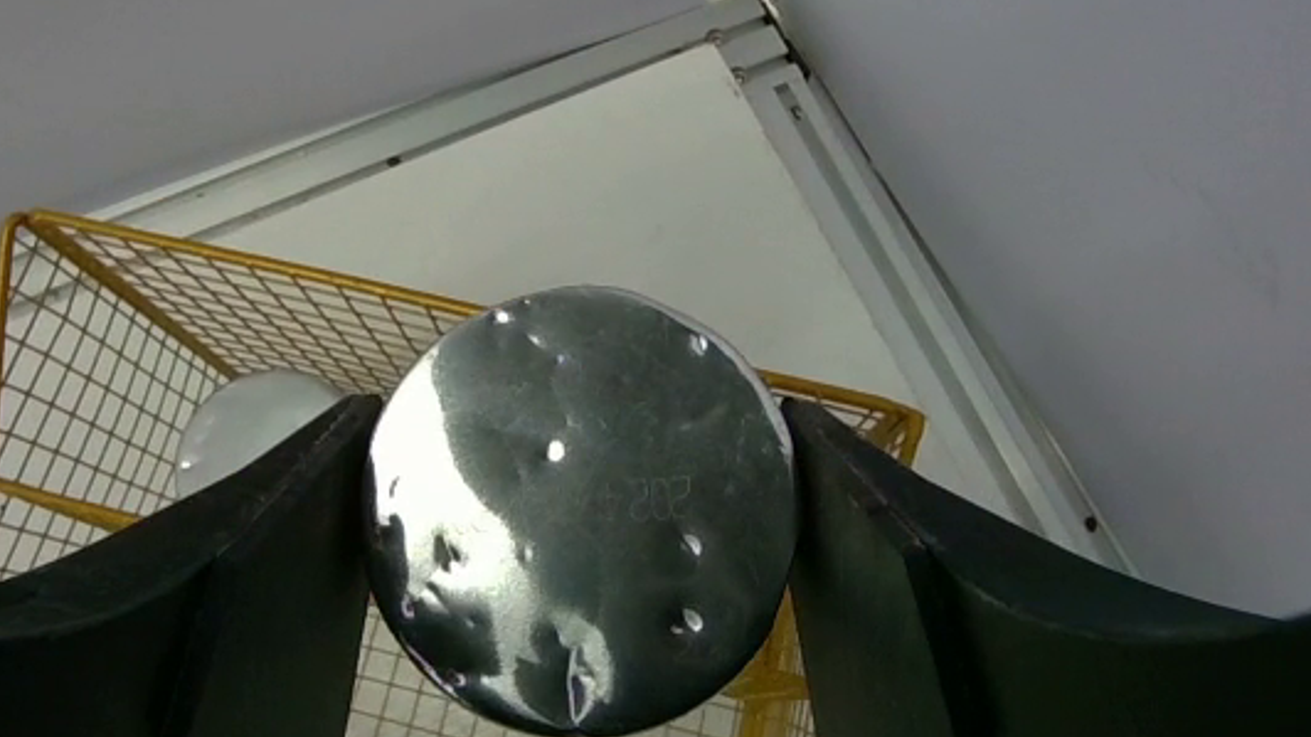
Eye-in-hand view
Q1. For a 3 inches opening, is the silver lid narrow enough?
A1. Yes.

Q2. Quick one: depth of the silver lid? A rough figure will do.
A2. About 5 inches.

